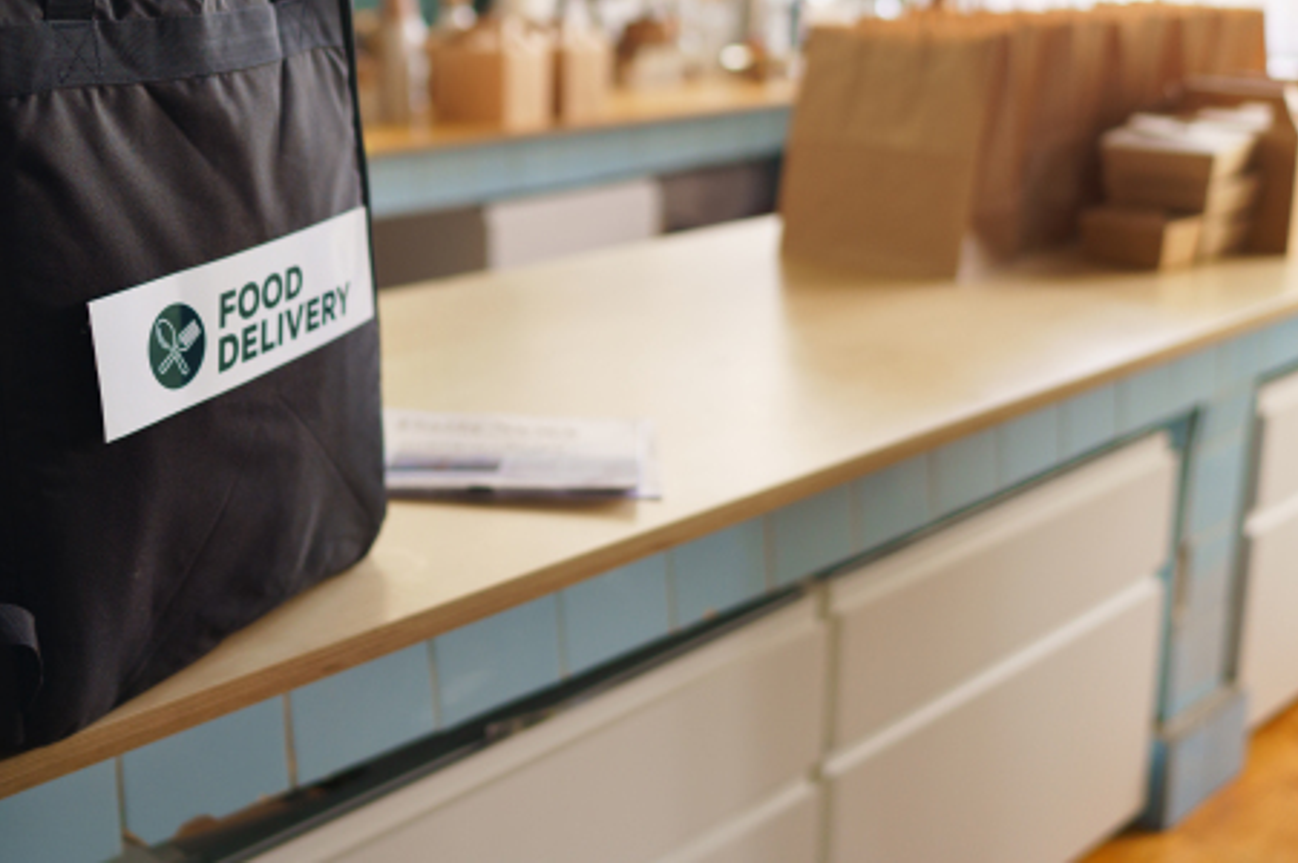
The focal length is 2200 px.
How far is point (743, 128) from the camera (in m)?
4.69
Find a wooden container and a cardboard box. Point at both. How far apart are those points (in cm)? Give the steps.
Wooden container: at (493, 76), depth ~ 409.9 cm
Cardboard box: at (1282, 159), depth ~ 276.9 cm
Offset in the image plane ~ 106.3 cm
Depth offset = 409.9 - 276.9 = 133.0 cm
Distance = sqrt(offset in the image plane**2 + depth offset**2) = sqrt(106.3**2 + 133.0**2) = 170.3 cm
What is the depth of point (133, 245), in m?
1.65
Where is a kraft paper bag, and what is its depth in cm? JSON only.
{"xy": [890, 145], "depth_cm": 266.0}
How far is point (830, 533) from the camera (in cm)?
211.9
